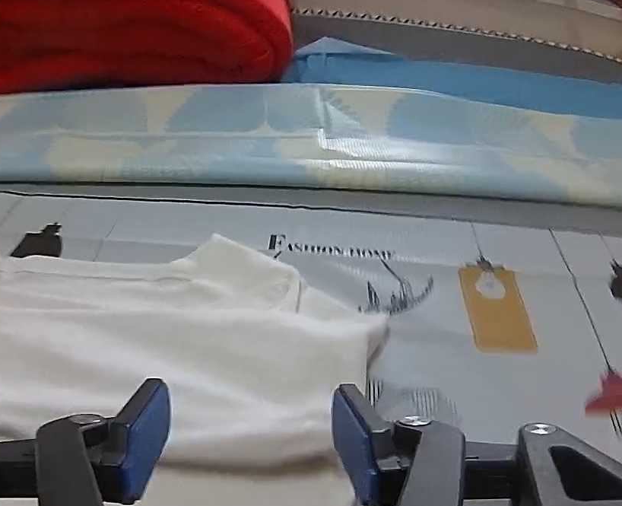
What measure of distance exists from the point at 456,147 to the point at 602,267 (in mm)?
275

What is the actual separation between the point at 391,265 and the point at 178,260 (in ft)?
0.663

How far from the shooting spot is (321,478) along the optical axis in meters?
0.354

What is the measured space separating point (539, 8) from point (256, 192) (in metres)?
0.971

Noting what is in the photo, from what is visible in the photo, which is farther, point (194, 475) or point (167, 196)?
point (167, 196)

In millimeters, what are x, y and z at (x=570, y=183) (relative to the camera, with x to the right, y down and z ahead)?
(332, -88, 669)

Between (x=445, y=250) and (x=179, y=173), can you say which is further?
(x=179, y=173)

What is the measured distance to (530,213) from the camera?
0.635 metres

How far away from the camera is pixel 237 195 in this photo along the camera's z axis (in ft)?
2.059

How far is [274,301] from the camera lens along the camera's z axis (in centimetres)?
49.0

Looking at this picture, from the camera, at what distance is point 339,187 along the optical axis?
2.128 feet

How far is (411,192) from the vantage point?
651 millimetres

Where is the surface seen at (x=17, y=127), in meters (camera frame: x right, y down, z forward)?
(-0.429, -0.189, 0.749)

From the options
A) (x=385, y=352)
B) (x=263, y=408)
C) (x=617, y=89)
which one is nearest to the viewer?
(x=263, y=408)

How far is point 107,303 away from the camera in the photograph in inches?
18.72

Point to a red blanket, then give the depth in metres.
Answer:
(121, 2), 0.746 metres

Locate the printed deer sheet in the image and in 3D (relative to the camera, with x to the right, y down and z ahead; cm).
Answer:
(562,299), at (24.5, 4.4, 51.6)

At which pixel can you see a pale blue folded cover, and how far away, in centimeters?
(258,147), 70.1 centimeters

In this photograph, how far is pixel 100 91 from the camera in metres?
0.824

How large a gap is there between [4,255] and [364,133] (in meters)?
0.478
